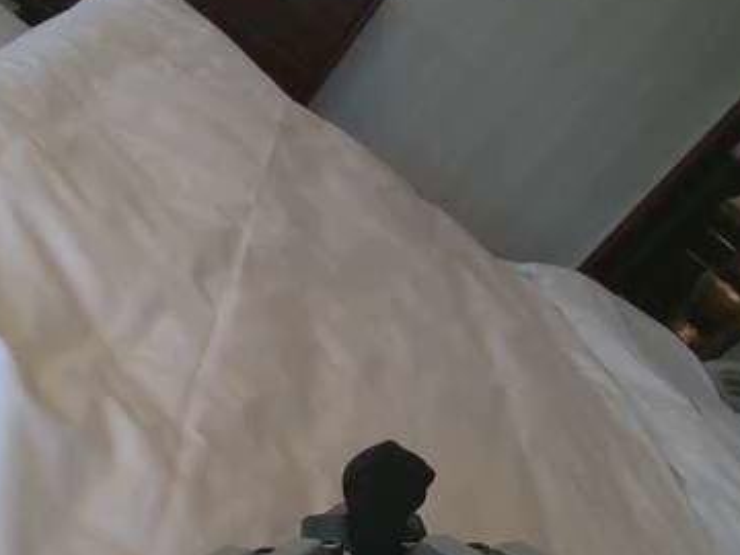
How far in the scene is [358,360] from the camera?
0.76 metres

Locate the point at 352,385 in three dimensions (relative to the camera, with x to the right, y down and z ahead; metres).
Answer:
(-0.016, 0.095, 0.711)

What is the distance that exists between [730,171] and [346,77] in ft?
5.52

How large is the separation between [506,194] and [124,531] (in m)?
3.50

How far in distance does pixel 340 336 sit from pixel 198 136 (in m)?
0.33

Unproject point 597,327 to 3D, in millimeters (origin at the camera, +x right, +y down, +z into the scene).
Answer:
(436, 99, 1598)

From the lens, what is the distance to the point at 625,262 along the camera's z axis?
12.334 feet

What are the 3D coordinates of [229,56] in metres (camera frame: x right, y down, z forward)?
(-0.244, -0.379, 1.414)

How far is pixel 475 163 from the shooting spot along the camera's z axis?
12.166ft

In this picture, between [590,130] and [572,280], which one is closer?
[572,280]

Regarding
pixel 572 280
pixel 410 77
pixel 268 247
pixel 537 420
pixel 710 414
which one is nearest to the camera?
pixel 268 247

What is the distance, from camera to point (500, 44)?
3.52m

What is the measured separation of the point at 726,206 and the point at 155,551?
2.55 metres

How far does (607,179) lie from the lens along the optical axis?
12.442 feet

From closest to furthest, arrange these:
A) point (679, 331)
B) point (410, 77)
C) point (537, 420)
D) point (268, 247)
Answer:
1. point (268, 247)
2. point (537, 420)
3. point (679, 331)
4. point (410, 77)

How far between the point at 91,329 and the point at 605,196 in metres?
3.55

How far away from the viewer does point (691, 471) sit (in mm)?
1202

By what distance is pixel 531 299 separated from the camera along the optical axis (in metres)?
1.68

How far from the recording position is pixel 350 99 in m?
3.55

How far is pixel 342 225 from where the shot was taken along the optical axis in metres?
1.09

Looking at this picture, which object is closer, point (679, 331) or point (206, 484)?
point (206, 484)

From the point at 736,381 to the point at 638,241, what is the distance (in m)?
1.46

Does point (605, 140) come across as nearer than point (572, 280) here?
No
